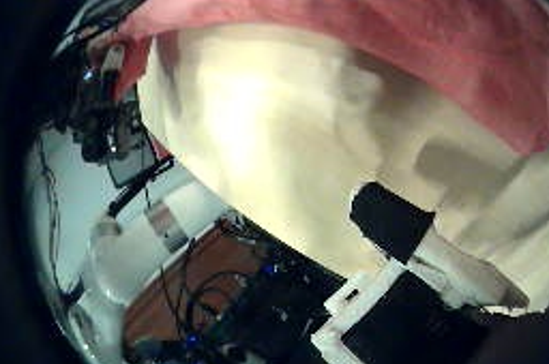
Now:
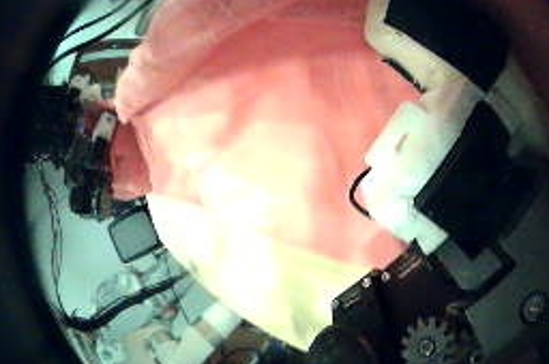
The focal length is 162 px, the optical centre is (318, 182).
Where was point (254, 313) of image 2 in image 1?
[233, 160]
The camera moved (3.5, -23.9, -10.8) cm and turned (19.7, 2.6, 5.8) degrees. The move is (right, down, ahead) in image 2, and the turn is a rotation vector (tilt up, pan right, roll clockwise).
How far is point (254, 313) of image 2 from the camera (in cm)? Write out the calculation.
Match in image 1: (233, 160)
Lens distortion: too large to triangulate
Depth ≈ 27.1 cm
